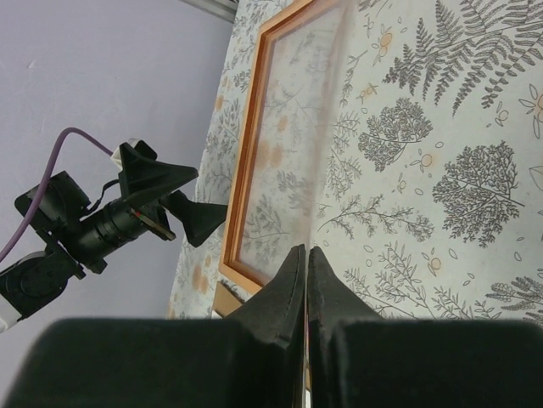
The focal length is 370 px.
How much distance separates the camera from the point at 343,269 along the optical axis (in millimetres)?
309

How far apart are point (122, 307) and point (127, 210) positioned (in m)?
0.386

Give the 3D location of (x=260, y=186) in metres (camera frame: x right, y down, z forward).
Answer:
(-0.013, -0.022, 0.470)

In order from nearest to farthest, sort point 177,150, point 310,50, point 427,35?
1. point 427,35
2. point 310,50
3. point 177,150

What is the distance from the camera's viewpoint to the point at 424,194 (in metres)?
0.246

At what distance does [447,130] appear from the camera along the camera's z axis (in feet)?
0.777

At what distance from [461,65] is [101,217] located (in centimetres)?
42.8

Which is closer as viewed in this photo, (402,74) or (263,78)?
(402,74)

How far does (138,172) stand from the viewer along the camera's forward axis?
0.458 meters

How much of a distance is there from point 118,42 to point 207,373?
71.7cm

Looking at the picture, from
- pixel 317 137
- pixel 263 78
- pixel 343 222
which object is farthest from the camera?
pixel 263 78

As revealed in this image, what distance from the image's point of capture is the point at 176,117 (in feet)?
2.335

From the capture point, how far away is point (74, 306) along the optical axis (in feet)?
2.389

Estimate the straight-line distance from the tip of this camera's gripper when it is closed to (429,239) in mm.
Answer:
128

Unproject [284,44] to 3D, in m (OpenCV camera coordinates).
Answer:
(0.018, -0.201, 0.466)

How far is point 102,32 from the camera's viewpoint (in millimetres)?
627

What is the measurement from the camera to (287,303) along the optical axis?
86 millimetres

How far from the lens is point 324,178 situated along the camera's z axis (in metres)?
0.352

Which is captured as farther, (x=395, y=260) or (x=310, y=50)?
(x=310, y=50)

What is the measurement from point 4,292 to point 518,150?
0.525 meters

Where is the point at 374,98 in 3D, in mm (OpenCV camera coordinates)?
(88, -90, 305)

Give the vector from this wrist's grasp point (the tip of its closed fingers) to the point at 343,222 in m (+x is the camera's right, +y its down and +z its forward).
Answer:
(0.049, -0.004, 0.170)

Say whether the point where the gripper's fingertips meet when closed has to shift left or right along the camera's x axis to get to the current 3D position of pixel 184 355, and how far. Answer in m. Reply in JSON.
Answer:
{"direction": "left", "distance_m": 0.022}

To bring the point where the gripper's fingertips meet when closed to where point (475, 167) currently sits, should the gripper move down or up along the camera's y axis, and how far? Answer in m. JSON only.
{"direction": "up", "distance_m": 0.043}

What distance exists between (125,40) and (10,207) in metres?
0.335

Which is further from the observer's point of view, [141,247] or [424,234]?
[141,247]

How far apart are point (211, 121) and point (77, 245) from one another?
1.017ft
